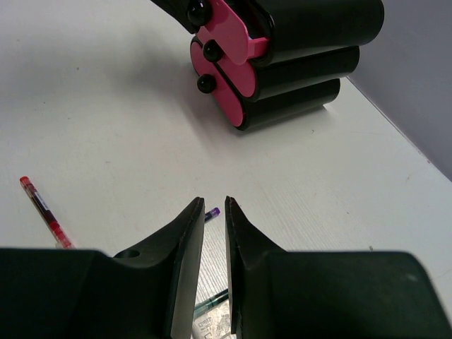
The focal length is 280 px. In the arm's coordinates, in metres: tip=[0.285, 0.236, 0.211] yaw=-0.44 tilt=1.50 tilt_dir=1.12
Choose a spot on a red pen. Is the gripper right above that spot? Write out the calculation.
Red pen: at (60, 236)
Spot straight below the gripper: (188, 287)
Gap right in the picture: about -0.147 m
Gap up in the picture: about 0.046 m
Picture right, in the arm's axes = (cos(yaw), sin(yaw)) = (cos(-0.44), sin(-0.44)) = (0.905, -0.426)
Picture up, in the arm's axes = (-sin(yaw), cos(yaw)) = (0.426, 0.905)
Move = gap right * picture right + gap up * picture up = -0.147 * (0.905, -0.426) + 0.046 * (0.426, 0.905) = (-0.113, 0.104) m
Target = tip + move = (0.285, 0.236) + (-0.113, 0.104) = (0.172, 0.340) m
Distance to move = sqrt((-0.113)^2 + 0.104^2) = 0.154 m
Lined up (within 0.02 m)? 0.154 >= 0.02, so no
